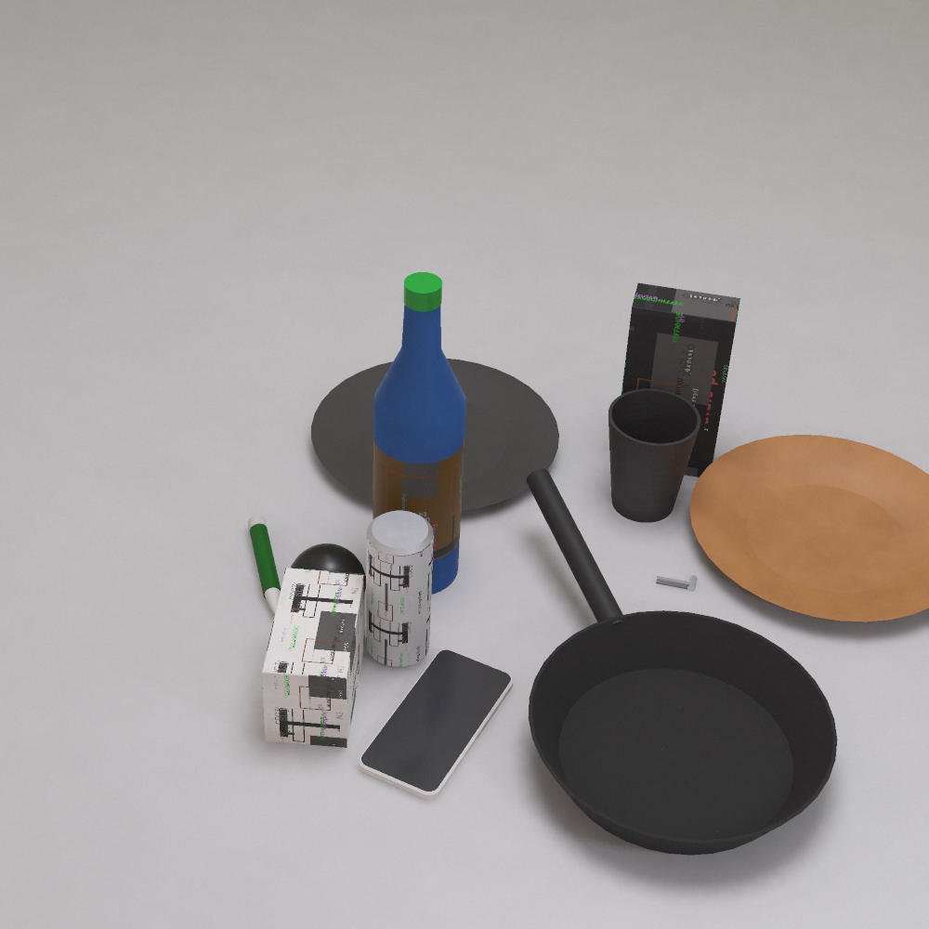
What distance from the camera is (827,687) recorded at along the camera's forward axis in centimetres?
142.7

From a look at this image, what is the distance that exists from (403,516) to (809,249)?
78.9 centimetres

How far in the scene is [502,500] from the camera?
157.2 centimetres

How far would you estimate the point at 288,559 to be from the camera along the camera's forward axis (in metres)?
1.522

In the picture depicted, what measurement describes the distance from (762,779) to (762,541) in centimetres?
28.3

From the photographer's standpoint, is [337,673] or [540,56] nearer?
[337,673]

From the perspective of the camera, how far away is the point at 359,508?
157.9 centimetres

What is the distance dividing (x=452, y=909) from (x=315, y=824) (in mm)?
128

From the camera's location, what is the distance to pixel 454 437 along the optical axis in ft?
4.583

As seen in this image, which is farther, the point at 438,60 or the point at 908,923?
the point at 438,60

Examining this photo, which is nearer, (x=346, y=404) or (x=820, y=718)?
(x=820, y=718)

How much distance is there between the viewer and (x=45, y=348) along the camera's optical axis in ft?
5.748

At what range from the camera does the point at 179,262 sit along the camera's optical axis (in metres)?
1.885

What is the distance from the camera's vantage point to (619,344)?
1.797 m

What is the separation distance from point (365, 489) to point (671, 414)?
0.289 m

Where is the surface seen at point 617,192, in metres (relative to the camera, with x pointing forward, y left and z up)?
(2.037, -0.182, 0.323)

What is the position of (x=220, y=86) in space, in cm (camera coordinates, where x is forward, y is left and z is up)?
(220.5, 31.4, 48.6)
